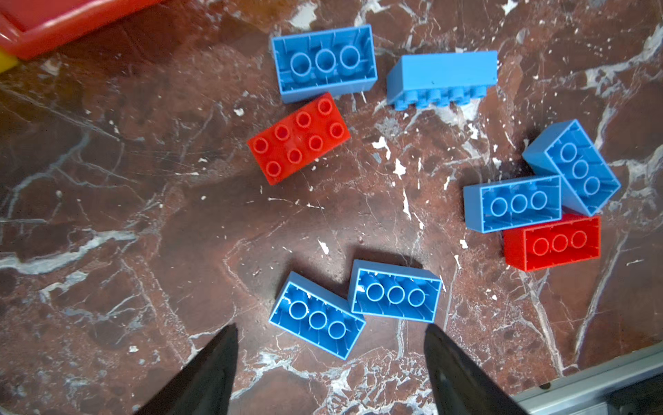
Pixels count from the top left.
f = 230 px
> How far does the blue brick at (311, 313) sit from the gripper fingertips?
7.8 cm.
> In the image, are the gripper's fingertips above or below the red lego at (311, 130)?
Below.
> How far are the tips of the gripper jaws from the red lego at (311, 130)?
11.8 cm.
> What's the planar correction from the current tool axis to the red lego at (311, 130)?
1.0 cm left; 6.0 cm up.
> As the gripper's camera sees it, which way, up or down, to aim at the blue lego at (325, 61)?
Up.
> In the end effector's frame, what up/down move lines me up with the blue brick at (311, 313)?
5.2 cm down.
